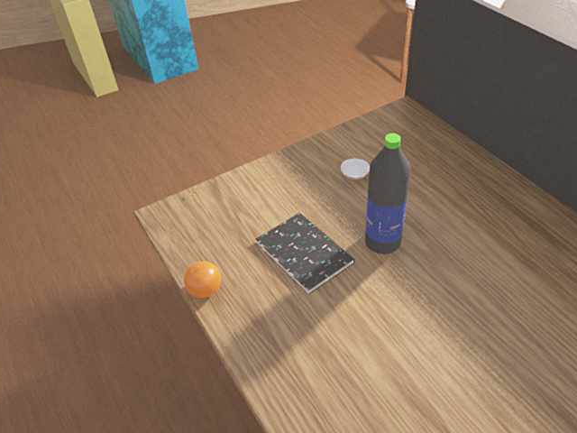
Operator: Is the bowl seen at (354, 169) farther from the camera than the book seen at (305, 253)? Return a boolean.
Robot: True
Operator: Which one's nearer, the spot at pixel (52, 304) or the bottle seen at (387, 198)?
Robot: The bottle seen at (387, 198)
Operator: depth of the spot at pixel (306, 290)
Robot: Approximately 1.20 m
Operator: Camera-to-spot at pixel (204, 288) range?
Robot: Approximately 1.17 m
